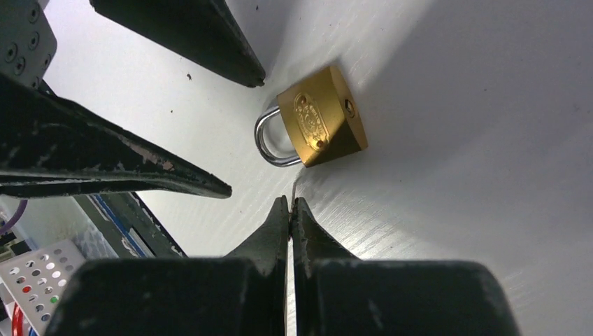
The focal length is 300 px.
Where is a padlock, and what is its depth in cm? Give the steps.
Pixel: (315, 108)
Edges: (291, 87), (321, 162)
Size in pixels = sqrt((321 - 291)^2 + (162 - 87)^2) = 81 px
True size ≈ 3.6 cm
Distance from the camera = focal length * true size / size in pixels = 300 * 3.6 / 81 = 13.3 cm
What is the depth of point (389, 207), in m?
0.14
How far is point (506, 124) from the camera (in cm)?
10.2
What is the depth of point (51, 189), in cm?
11.0
